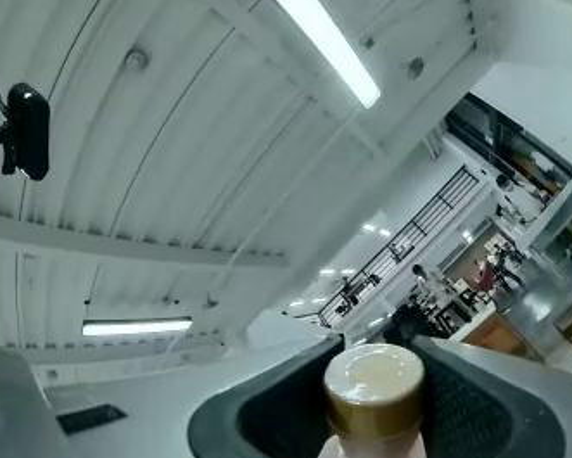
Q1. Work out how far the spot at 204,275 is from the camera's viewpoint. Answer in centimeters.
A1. 314.4 centimeters

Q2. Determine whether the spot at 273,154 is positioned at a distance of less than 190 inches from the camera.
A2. Yes

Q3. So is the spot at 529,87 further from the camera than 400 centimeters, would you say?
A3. No

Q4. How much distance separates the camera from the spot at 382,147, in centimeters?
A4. 284.8 centimeters

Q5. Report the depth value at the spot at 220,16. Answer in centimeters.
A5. 133.6 centimeters

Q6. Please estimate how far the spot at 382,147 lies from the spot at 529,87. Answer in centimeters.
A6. 208.6 centimeters

